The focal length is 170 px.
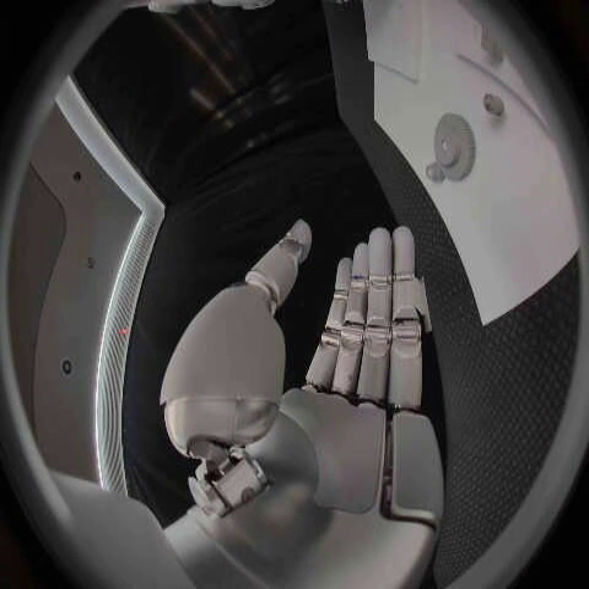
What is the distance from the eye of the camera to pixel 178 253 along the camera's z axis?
3.189ft

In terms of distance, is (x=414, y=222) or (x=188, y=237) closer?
(x=414, y=222)

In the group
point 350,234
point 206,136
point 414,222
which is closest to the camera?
point 414,222

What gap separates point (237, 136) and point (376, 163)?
1.181 m

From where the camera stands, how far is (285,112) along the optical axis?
0.924 meters

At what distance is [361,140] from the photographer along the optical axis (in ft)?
1.274

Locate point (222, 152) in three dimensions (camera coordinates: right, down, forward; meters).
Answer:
(-0.596, -0.928, 1.098)

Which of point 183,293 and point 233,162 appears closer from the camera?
point 183,293

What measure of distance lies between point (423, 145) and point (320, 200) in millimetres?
703

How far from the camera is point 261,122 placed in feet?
3.170

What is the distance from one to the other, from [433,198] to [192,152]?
1.612 metres

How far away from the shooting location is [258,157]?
1097 millimetres

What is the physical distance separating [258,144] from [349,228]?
955mm

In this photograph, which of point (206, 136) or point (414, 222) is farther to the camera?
point (206, 136)

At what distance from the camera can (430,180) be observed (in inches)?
6.44

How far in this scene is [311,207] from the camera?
80.9cm

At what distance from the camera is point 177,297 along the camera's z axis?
84.0cm

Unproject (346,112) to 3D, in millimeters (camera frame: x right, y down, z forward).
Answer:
(169, -494, 421)

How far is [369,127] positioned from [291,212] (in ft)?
1.854

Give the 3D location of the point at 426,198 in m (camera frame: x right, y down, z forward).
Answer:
(0.190, -0.114, 0.186)

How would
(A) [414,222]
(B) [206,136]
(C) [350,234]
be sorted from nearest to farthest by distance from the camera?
(A) [414,222] → (C) [350,234] → (B) [206,136]

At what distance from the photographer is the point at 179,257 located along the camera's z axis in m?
0.952

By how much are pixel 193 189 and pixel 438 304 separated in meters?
1.715
